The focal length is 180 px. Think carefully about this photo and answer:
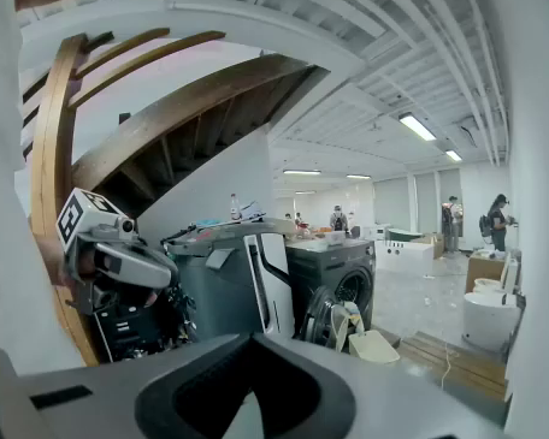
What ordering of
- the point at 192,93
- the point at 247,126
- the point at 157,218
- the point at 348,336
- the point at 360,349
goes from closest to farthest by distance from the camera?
the point at 192,93, the point at 360,349, the point at 348,336, the point at 157,218, the point at 247,126

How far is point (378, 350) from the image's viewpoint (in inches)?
38.86

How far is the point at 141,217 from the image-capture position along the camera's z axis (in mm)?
1702

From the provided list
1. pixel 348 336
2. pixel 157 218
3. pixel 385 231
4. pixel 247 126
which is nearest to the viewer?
pixel 348 336

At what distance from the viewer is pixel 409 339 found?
50.86 inches

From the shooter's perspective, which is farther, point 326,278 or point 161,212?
point 161,212

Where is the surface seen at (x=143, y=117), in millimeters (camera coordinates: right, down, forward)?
(-659, -566, 776)

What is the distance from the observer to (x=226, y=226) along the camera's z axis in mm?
973

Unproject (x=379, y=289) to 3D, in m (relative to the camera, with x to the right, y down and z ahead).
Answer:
(1.873, 1.155, 2.837)

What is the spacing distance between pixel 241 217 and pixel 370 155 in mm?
4552

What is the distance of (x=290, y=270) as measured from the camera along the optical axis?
4.513 ft

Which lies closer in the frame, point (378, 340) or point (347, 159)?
point (378, 340)

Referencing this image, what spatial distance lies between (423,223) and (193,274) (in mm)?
6482

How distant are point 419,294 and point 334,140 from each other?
3.193 metres

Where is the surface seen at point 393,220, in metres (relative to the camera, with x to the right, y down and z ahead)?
(4.070, -0.065, 5.811)

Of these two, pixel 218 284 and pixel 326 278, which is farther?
pixel 326 278

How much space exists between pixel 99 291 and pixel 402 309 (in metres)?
2.990

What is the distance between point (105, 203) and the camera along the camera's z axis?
0.220 meters

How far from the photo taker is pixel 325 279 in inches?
43.63

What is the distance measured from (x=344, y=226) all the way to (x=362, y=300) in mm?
4046

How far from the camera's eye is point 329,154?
4.239 metres

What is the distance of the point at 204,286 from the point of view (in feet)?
2.601

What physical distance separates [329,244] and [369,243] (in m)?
0.310
